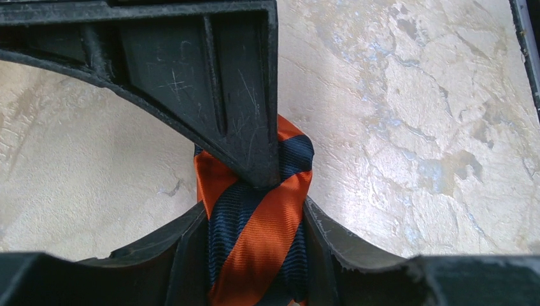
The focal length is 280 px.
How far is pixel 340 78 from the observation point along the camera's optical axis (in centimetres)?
20.6

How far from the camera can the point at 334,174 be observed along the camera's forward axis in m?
0.181

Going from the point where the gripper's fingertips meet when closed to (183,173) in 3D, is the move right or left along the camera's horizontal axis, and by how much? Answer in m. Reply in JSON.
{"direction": "left", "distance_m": 0.050}

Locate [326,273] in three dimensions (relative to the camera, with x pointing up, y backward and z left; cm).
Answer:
(-3.3, -7.6, -1.5)

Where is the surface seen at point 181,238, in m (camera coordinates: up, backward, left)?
(-0.026, -0.086, 0.029)

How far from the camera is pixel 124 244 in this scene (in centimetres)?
15.9

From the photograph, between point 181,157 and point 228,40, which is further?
point 181,157

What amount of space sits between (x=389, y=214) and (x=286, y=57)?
0.133 m

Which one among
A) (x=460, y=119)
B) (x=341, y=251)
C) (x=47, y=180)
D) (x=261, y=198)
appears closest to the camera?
(x=341, y=251)

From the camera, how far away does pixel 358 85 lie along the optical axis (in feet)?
0.674

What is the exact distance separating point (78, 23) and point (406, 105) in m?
0.198

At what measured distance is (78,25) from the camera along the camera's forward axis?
83mm

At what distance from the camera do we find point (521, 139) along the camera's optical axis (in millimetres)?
199

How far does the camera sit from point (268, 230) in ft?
0.360

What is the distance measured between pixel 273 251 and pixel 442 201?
13.2cm

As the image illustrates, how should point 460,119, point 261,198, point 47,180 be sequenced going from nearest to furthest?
point 261,198 → point 47,180 → point 460,119

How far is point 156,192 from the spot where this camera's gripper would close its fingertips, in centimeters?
6.9

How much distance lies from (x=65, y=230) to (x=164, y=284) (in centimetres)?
13.2

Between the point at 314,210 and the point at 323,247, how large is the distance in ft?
0.119

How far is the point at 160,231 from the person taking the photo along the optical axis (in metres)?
0.092

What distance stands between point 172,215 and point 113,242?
0.036 m

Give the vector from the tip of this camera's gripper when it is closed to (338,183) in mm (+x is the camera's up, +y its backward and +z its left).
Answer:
(5, -31, -49)

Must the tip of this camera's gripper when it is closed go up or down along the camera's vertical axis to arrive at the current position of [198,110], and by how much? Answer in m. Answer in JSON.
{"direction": "up", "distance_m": 0.040}

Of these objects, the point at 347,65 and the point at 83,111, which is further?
the point at 347,65

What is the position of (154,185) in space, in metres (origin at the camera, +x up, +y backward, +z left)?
(-0.019, -0.171, 0.074)

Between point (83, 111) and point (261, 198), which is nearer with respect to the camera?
point (261, 198)

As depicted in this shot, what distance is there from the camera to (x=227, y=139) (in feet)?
0.354
